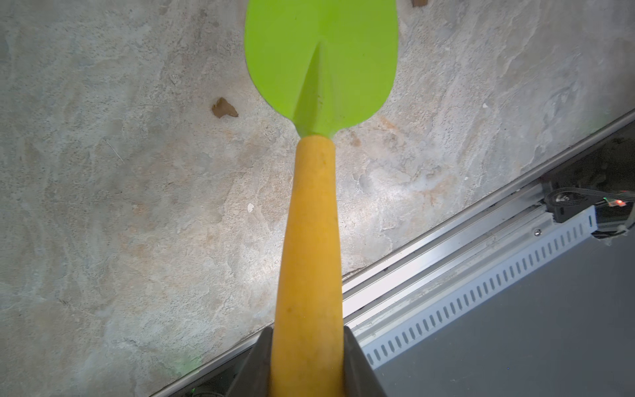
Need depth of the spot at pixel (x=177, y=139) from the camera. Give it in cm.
21.8
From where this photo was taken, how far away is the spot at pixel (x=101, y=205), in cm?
21.6
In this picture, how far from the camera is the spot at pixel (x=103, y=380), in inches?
9.6
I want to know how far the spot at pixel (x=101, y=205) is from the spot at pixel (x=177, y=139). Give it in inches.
3.7
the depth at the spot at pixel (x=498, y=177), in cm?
29.0
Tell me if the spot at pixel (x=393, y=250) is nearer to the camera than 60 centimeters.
Yes.
